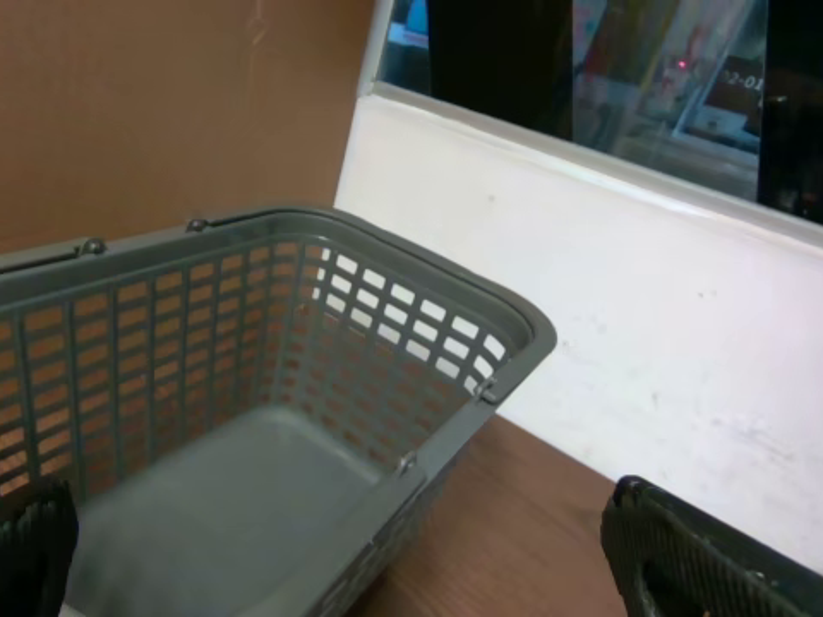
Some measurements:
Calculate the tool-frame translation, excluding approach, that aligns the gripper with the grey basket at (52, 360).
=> left by 20.9cm, down by 14.0cm
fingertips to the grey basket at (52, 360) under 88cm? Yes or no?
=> yes
